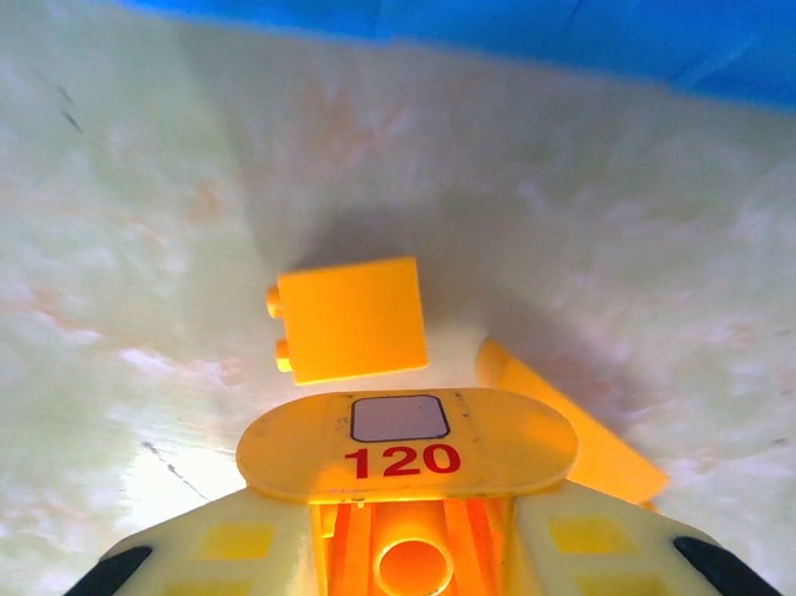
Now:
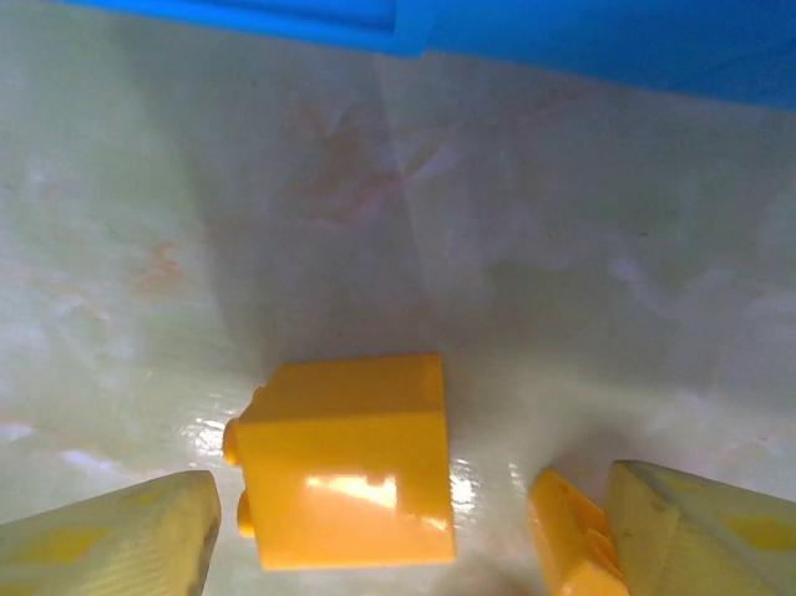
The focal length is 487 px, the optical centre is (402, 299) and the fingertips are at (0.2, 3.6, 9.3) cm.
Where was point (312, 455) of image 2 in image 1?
[330, 297]
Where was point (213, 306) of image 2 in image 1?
[245, 228]
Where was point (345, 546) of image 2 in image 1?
[353, 363]
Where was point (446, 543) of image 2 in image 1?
[420, 353]
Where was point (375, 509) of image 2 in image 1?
[372, 335]
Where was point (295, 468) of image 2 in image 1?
[319, 307]
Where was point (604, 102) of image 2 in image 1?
[509, 76]
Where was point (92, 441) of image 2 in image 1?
[147, 340]
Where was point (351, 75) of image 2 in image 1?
[342, 63]
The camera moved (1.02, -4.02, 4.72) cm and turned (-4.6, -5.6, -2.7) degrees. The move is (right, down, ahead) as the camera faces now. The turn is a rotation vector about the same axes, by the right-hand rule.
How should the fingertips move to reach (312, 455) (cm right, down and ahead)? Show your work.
Match in image 1: (330, 297)
Lens distortion: small
Without the rotation = (330, 297) rotated by (4.6, 5.6, 2.7) degrees = (379, 256)
Parallax in y = 256 - 455 = -199 px
Pixels from centre = 256 - 299 = -43 px
Depth = (focal length * move down - pixels from centre * move ahead) / parallax = (487 * (-4.02) - (-43) * 4.72) / (-199) = (-1957.74 - (-202.96)) / (-199) = -1754.78 / (-199) = 8.8 cm
Right of the camera = (x - centre x) * depth / focal length = (312 - 402) * 8.8 / 487 = -1.6 cm
Down from the camera = (y - centre y) * depth / focal length = (455 - 299) * 8.8 / 487 = 2.8 cm
Offset = (right, down, depth) - fingertips = (-1.6, 2.8, 8.8) - (0.2, 3.6, 9.3) = (-1.8, -0.8, -0.5) cm
Between the fingers? yes
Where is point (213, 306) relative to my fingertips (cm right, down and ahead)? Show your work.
Match in image 1: (245, 228)
Lens distortion: small
Without the rotation = (245, 228) rotated by (4.6, 5.6, 2.7) degrees = (298, 184)
Parallax in y = 184 - 306 = -122 px
Pixels from centre = 184 - 299 = -115 px
Depth = (focal length * move down - pixels from centre * move ahead) / parallax = (487 * (-4.02) - (-115) * 4.72) / (-122) = (-1957.74 - (-542.8)) / (-122) = -1414.94 / (-122) = 11.6 cm
Right of the camera = (x - centre x) * depth / focal length = (213 - 402) * 11.6 / 487 = -4.5 cm
Down from the camera = (y - centre y) * depth / focal length = (306 - 299) * 11.6 / 487 = 0.2 cm
Offset = (right, down, depth) - fingertips = (-4.5, 0.2, 11.6) - (0.2, 3.6, 9.3) = (-4.7, -3.4, 2.3) cm
Between the fingers? no
